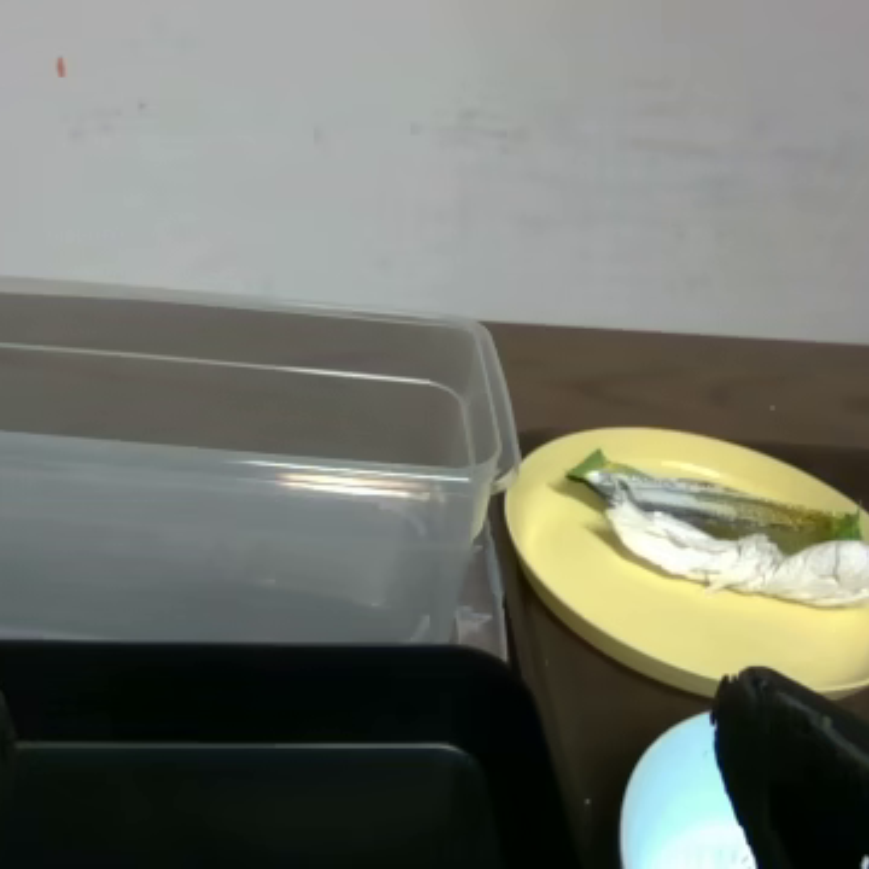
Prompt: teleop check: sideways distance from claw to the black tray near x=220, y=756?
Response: 0.047 m left.

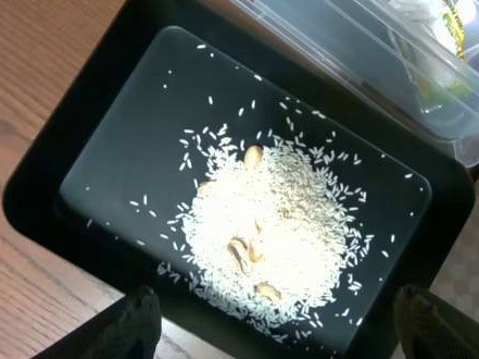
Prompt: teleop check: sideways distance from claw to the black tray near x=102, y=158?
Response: 0.128 m left.

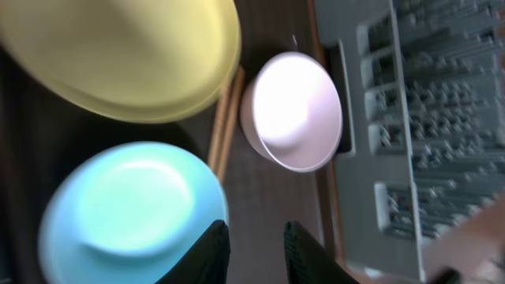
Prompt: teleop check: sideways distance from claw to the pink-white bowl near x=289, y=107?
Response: 0.043 m right.

